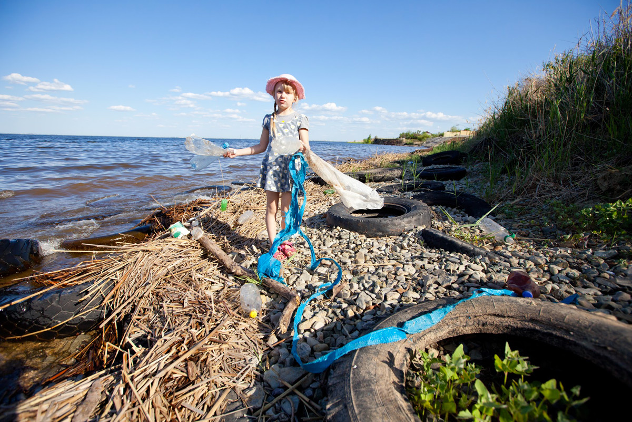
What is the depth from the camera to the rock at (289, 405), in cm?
153.2
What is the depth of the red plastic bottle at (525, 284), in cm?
201.2
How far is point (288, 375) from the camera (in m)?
1.706
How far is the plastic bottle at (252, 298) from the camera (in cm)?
228.5
